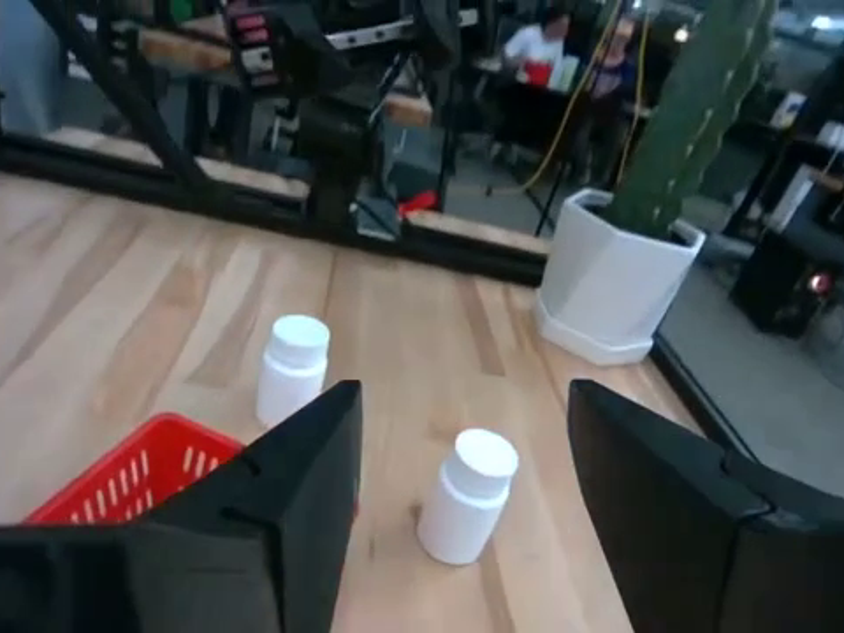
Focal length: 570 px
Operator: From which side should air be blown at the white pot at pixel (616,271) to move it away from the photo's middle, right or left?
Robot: left
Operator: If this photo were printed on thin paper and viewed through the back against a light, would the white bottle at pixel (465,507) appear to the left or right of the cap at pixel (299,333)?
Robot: left
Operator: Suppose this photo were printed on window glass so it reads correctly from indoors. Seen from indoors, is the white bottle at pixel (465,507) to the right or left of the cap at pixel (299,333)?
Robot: right
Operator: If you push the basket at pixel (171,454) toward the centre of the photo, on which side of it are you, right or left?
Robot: left
